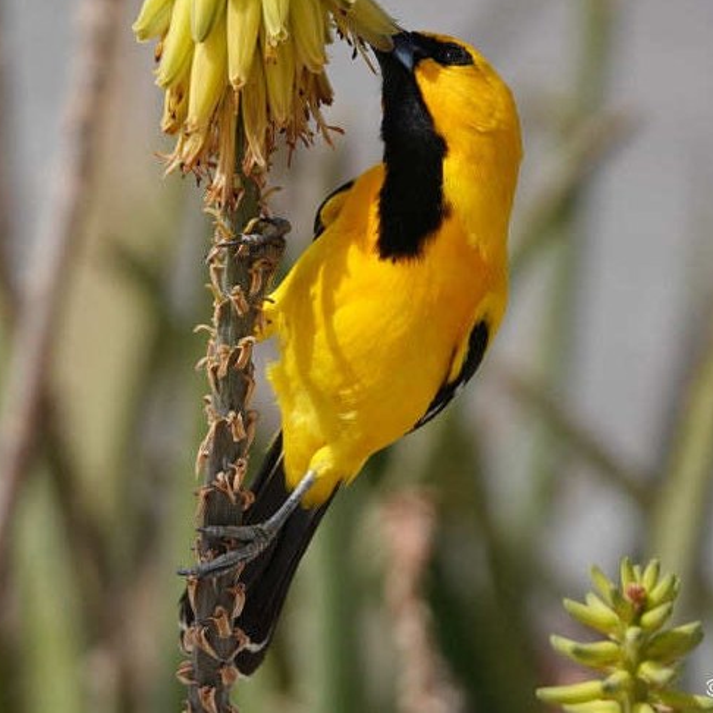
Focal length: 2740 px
point (x=319, y=341) distance to camera - 73.0 centimetres
point (x=390, y=185) compared to point (x=219, y=182), nearer - Point (x=219, y=182)
nearer item, the yellow bird at (x=383, y=305) vs point (x=295, y=24) - Point (x=295, y=24)
Distance (the yellow bird at (x=383, y=305), point (x=219, y=182)) - 13.4 centimetres
